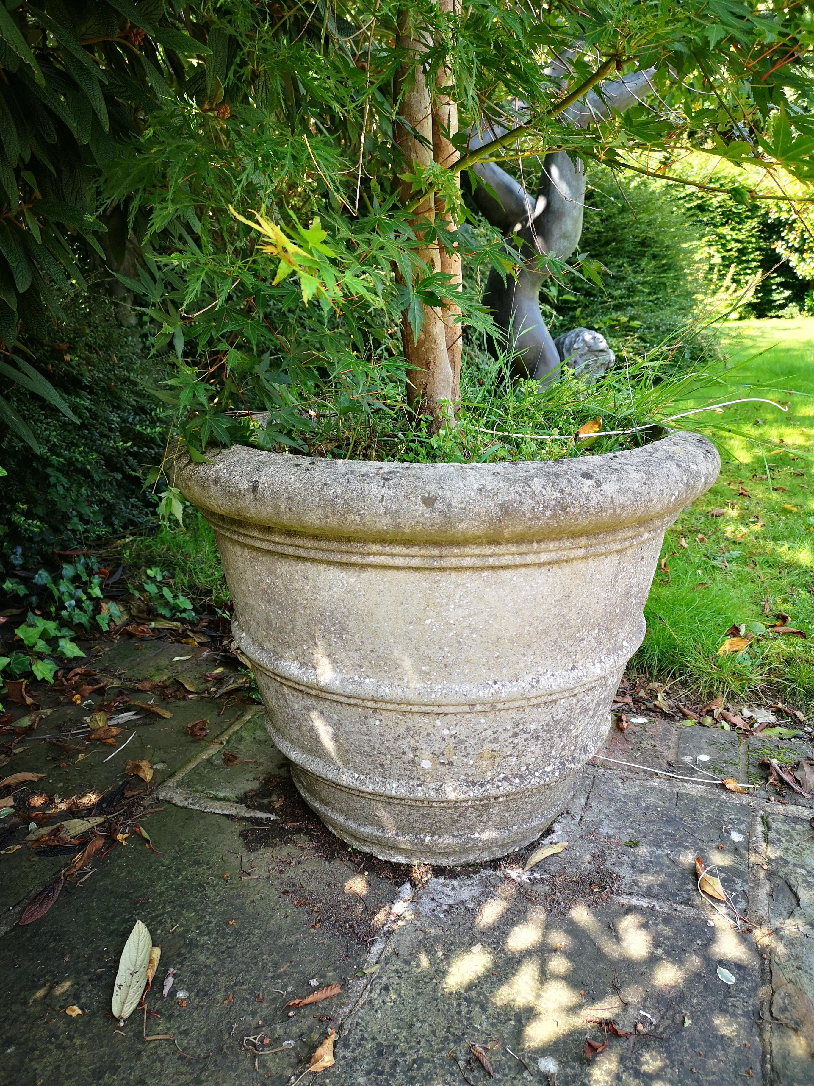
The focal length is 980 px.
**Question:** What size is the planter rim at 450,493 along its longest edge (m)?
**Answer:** 0.65

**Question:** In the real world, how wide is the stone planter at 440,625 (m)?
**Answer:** 0.66

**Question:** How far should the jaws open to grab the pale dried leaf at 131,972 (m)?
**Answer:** 0.04

